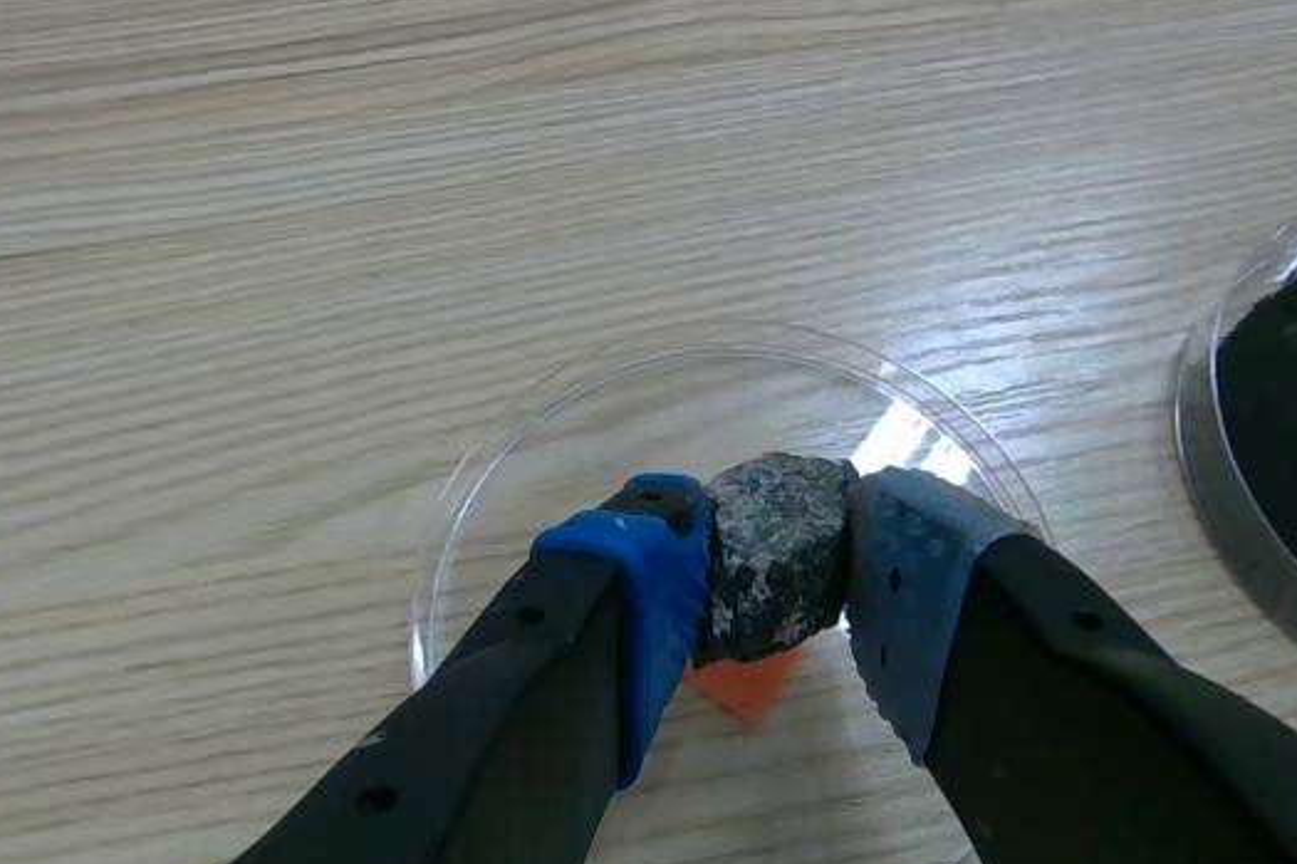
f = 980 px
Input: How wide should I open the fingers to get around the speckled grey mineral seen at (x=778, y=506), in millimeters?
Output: 19 mm
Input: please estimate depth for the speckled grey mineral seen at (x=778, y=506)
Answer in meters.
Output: 0.133 m
